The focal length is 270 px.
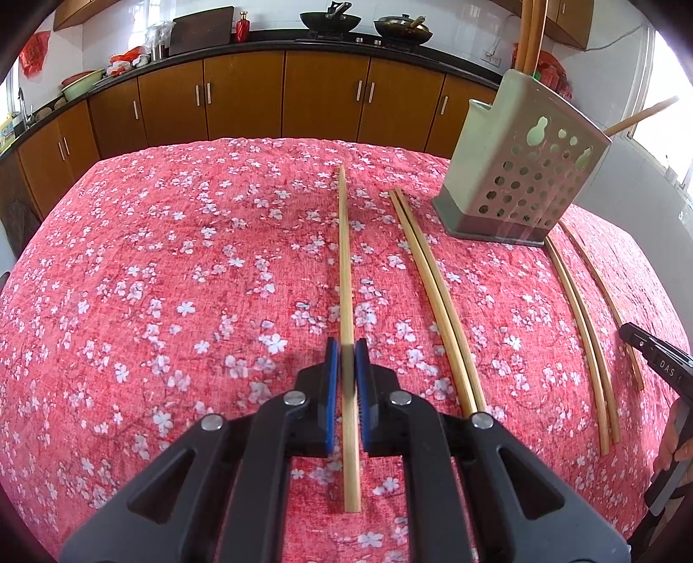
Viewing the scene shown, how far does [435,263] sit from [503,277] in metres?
0.066

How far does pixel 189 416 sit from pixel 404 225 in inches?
7.49

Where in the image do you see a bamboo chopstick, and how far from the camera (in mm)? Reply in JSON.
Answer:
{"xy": [344, 259], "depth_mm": 166}

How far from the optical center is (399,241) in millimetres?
193

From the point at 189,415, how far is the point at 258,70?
1.304 metres

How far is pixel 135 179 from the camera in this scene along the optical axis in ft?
0.688

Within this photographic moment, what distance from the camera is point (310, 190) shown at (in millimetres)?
219

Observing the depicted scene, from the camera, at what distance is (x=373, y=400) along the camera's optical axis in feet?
0.258

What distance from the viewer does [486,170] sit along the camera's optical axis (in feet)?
0.521

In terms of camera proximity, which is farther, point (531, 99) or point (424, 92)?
point (424, 92)

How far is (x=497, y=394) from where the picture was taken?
12.4 cm

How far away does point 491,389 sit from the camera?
0.126m

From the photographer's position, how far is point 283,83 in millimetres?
935

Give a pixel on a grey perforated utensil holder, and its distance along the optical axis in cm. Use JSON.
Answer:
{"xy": [528, 177], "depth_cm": 16.0}

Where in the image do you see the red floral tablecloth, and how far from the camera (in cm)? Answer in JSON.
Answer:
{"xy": [173, 282], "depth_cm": 14.2}

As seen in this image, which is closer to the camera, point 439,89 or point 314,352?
point 314,352

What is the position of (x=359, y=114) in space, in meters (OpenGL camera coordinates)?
(0.069, 0.820, -1.112)

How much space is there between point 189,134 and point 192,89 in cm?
24.8

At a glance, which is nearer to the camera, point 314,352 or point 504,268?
point 314,352

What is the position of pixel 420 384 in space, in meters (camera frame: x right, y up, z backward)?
(0.038, -0.052, -0.126)
